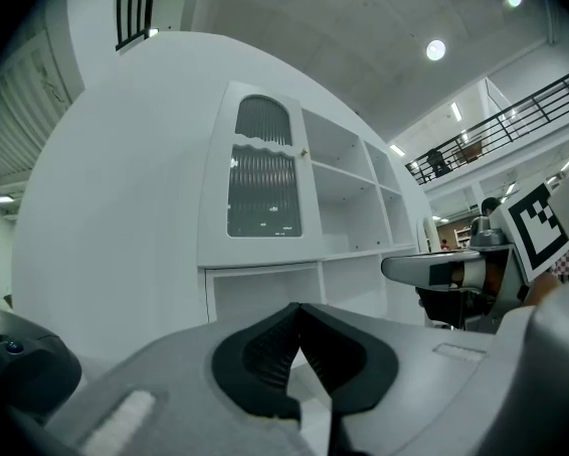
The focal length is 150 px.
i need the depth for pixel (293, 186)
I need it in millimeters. 398 mm, roughly.
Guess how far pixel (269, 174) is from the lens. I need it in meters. Estimated at 0.382 m.
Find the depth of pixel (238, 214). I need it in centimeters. Close to 32.7 cm.
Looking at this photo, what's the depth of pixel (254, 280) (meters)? Approximately 0.537 m.
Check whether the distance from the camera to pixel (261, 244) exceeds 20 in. no
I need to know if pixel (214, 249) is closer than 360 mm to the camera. yes
